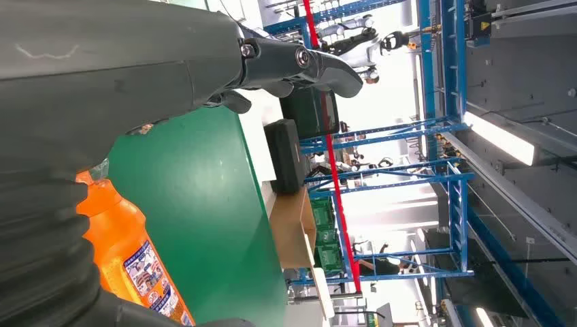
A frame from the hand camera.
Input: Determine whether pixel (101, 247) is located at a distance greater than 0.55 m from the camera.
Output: No
